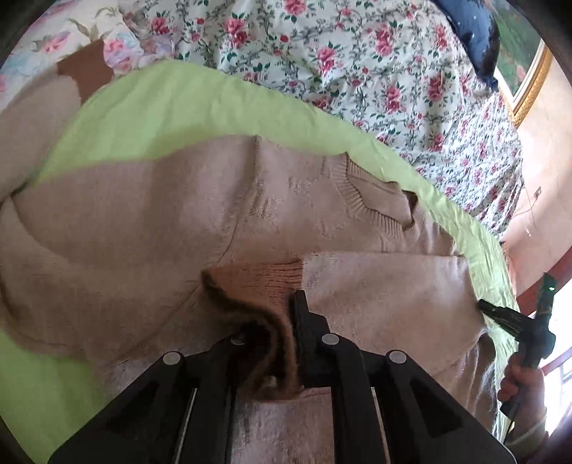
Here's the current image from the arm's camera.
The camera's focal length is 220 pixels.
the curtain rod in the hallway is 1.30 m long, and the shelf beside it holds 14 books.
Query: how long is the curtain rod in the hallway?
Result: the curtain rod is 1.30 m long.
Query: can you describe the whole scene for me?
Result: a beige-brown sweater is spread out on a light green sheet, with part of it folded over near a black gripper at the bottom. behind it is white fabric with a red and pink floral pattern, and the corner of a gold frame shows at the upper right. on the right, a hand is holding another black gripper-like tool next to the sweater.
Query: What's the camera depth reading for the floral bedspread at (357, 71)? Roughly is fine.
Result: 11in
Query: Which one is more in the foreground, the light green sheet at (161, 106) or the small beige knit sweater at (142, 213)?
Result: the small beige knit sweater
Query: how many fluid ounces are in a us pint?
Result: 16 fluid ounces
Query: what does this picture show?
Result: it shows a brownish knit garment being handled with black grippers on a bed-like surface covered in a green sheet.
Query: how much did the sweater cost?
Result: can't tell from the photo
